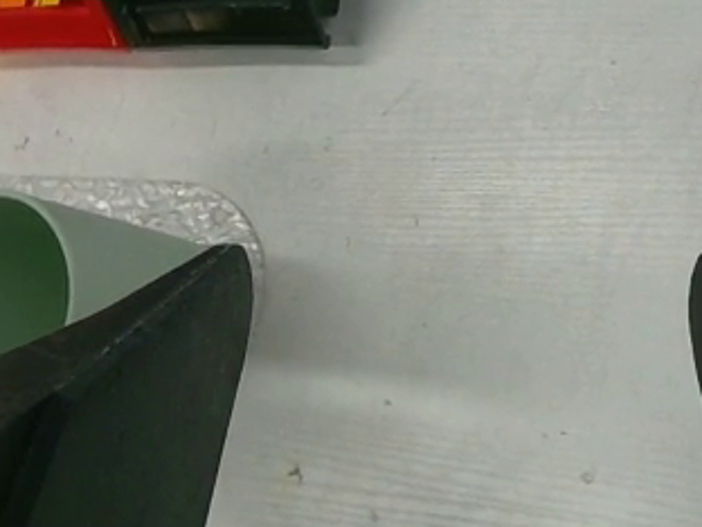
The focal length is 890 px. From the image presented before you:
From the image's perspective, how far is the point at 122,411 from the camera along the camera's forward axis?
4.09 inches

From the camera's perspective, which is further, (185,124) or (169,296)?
(185,124)

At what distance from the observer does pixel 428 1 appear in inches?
17.40

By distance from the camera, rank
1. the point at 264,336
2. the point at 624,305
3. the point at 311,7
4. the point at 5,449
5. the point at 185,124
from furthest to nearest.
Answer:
the point at 185,124 → the point at 264,336 → the point at 311,7 → the point at 624,305 → the point at 5,449

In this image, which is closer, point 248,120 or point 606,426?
point 606,426

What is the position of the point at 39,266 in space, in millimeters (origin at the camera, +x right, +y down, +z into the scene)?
(-143, 0, 438)

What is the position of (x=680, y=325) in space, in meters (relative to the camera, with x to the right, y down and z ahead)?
(0.144, 0.028, 0.379)

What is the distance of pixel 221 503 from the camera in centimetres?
48.0

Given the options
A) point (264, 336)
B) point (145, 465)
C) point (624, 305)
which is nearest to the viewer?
point (145, 465)

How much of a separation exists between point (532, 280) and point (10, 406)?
13.48 inches

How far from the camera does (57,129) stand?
546mm

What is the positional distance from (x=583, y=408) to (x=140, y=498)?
31.7 centimetres

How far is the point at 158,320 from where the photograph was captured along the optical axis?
0.374ft

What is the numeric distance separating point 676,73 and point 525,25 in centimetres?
7.8

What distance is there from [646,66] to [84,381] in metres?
0.35

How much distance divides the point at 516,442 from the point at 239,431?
148 mm

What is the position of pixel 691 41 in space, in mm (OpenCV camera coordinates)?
(155, -101, 381)

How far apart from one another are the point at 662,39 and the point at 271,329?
0.24 metres

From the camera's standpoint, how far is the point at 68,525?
9.2 centimetres

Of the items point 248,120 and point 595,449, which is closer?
point 595,449

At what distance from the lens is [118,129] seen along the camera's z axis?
526mm

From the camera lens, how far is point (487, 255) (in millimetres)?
421

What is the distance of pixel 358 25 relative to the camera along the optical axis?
1.507ft
